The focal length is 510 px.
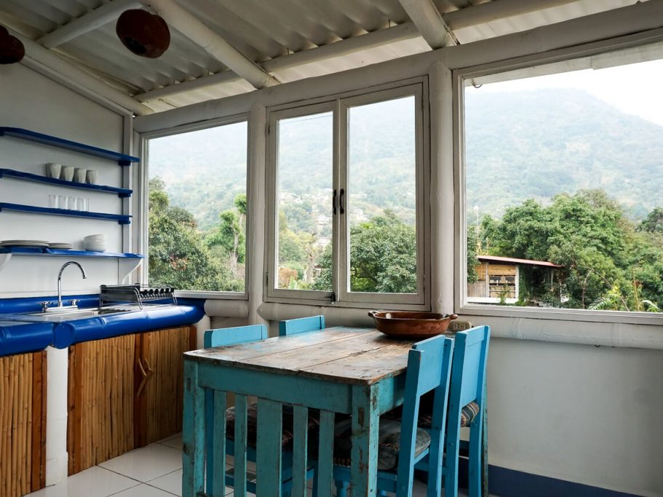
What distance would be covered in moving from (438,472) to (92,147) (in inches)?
138

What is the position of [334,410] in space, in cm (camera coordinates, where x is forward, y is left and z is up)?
(179, -1, -56)

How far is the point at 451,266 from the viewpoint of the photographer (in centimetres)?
311

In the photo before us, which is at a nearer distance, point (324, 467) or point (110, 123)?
point (324, 467)

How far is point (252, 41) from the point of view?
12.2 ft

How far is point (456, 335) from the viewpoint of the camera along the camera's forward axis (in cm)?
222

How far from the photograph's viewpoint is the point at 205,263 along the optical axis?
14.0 ft

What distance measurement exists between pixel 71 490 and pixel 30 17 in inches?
124

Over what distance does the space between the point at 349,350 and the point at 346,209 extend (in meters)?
1.43

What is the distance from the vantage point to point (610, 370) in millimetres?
2729

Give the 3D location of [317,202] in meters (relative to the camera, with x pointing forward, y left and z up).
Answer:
(3.71, 0.10, 0.33)

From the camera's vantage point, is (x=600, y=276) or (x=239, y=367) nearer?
(x=239, y=367)

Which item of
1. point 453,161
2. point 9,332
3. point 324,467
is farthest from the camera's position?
point 453,161

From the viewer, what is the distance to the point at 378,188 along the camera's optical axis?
3.47 metres

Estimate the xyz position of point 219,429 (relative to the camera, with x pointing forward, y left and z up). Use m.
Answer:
(2.05, 0.45, -0.73)

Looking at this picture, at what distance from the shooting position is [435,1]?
309 centimetres

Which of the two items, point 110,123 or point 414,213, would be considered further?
point 110,123

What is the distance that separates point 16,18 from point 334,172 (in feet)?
8.21

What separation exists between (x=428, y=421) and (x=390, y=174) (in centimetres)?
170

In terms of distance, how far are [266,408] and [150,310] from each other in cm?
208

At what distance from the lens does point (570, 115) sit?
2972 millimetres

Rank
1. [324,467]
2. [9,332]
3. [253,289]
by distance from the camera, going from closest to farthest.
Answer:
[324,467] < [9,332] < [253,289]

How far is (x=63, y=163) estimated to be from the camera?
13.1ft
